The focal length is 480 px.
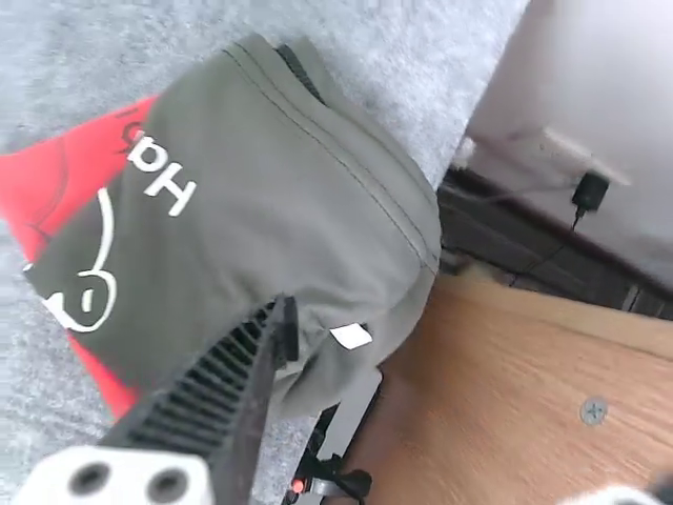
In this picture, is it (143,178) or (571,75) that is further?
(571,75)

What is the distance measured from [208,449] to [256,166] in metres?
0.156

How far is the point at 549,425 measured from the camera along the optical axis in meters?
0.279

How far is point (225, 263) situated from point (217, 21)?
0.393ft

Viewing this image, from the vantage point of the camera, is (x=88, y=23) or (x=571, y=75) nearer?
(x=88, y=23)

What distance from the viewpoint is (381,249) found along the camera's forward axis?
0.222 meters

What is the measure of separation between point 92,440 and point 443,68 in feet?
0.865

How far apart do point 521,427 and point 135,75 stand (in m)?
0.293

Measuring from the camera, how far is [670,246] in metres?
1.022

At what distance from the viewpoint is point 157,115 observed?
221mm

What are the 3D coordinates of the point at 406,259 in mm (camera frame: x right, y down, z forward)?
(35, 6, 223)

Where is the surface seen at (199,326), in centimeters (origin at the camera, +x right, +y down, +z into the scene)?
(-6.3, 3.9, 22.9)

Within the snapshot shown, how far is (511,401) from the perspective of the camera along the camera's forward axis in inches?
12.25

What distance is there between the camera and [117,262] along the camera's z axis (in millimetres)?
224

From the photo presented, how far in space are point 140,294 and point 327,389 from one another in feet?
0.335

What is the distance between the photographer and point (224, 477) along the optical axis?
0.263 feet

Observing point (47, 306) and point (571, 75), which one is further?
point (571, 75)

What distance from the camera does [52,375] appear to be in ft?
0.776

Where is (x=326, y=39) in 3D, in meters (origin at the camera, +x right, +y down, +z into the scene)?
(-0.002, -0.106, 0.246)

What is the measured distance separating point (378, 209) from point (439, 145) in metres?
0.066

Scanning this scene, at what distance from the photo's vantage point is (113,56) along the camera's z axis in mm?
231
